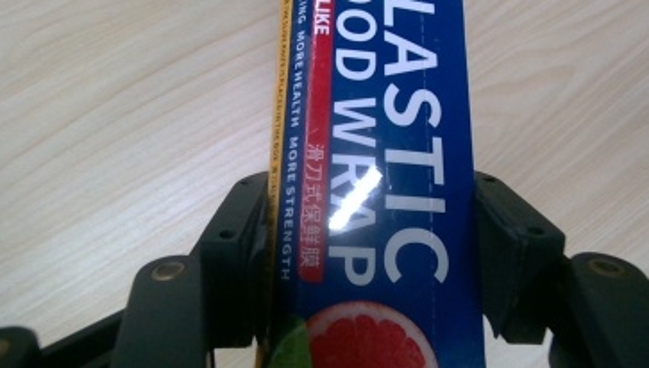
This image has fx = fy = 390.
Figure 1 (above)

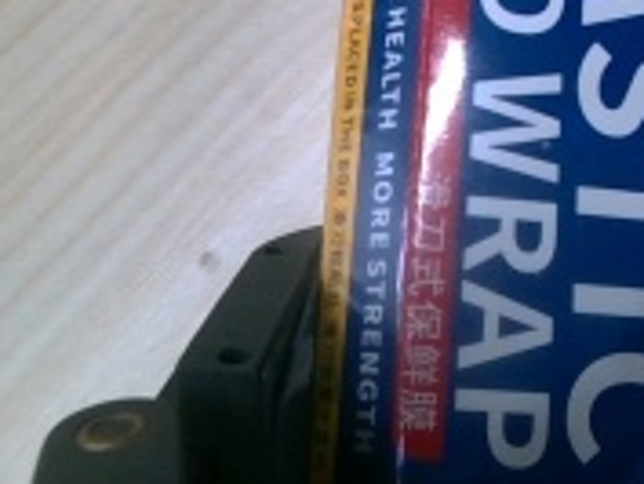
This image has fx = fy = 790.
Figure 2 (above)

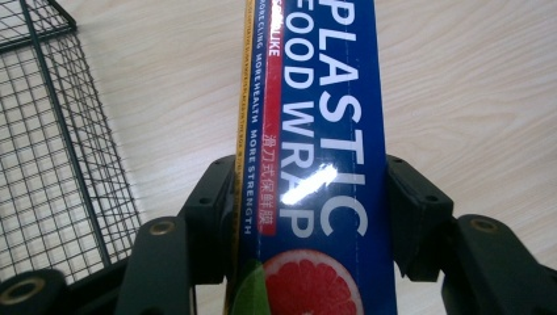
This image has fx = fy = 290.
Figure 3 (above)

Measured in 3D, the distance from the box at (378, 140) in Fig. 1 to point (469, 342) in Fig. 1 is 47 millimetres.
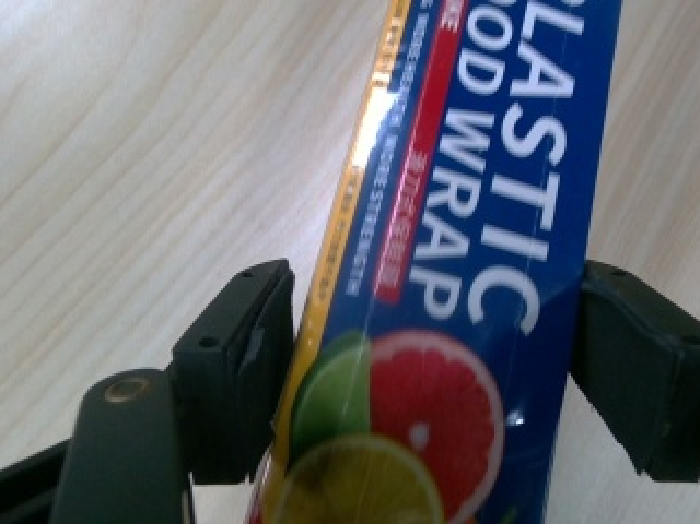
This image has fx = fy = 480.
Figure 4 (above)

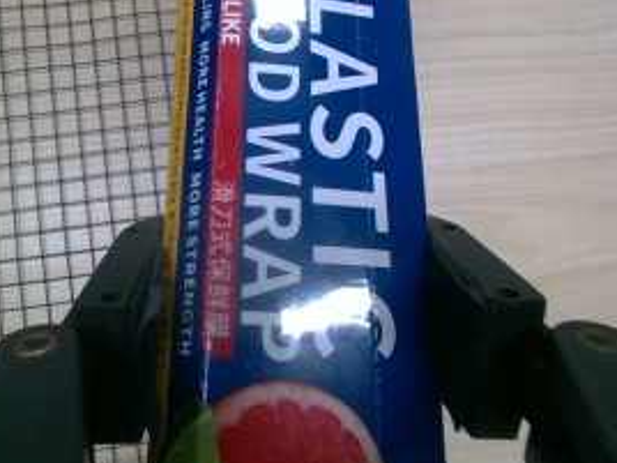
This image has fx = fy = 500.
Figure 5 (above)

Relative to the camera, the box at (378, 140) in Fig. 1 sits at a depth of 90 millimetres.
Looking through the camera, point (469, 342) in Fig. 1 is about 81 millimetres away.
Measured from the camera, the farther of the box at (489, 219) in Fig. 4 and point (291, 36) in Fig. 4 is point (291, 36) in Fig. 4.
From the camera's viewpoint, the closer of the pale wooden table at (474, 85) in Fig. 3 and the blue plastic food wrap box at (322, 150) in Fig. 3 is the blue plastic food wrap box.
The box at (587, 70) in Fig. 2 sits 88 millimetres from the camera.
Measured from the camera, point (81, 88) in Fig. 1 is 217 millimetres away.
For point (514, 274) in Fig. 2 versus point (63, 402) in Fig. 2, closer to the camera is point (514, 274) in Fig. 2.
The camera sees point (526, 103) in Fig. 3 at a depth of 295 millimetres.
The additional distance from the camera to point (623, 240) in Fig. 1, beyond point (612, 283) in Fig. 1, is 175 millimetres.
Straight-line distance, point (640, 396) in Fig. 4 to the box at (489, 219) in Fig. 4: 35 millimetres.
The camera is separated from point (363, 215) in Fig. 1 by 85 millimetres.
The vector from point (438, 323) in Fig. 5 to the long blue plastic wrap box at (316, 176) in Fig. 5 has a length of 33 millimetres.
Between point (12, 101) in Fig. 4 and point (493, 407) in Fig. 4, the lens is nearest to point (493, 407) in Fig. 4.
